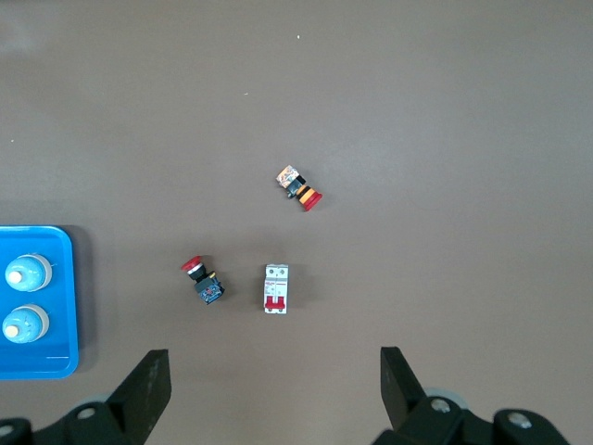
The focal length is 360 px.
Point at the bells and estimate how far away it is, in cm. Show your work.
Pixel: (26, 272)
Endpoints: (28, 255), (28, 291)
Span in the image = 291 − 255 = 36 px
Physical span ≈ 6.0 cm
Depth = focal length × physical span ÷ span in the image = 360 × 6.0 ÷ 36 = 60.0 cm
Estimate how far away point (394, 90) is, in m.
0.597
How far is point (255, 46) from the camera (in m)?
0.589
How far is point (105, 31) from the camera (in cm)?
58.6
